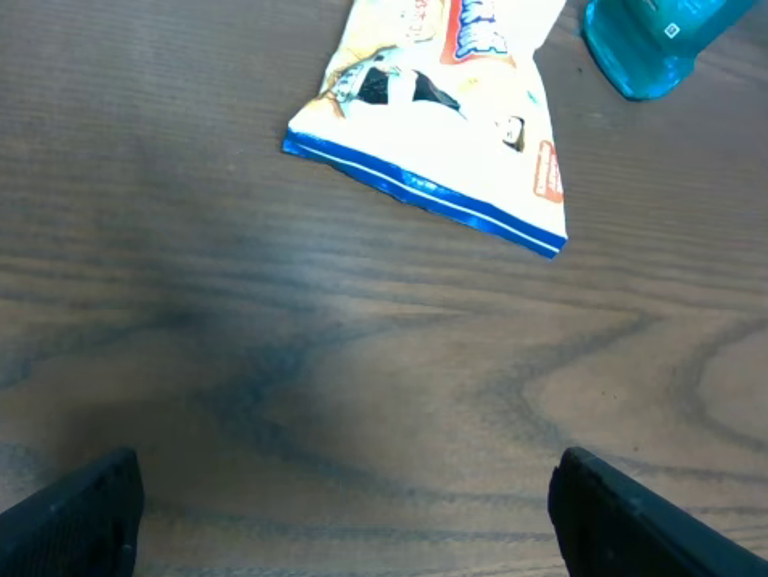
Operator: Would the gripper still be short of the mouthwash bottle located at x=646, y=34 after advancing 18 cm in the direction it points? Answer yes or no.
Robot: Yes.
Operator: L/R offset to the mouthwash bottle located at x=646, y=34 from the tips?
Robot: 17.7 cm right, approximately.
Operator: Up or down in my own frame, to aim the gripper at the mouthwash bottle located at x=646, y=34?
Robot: It's up.
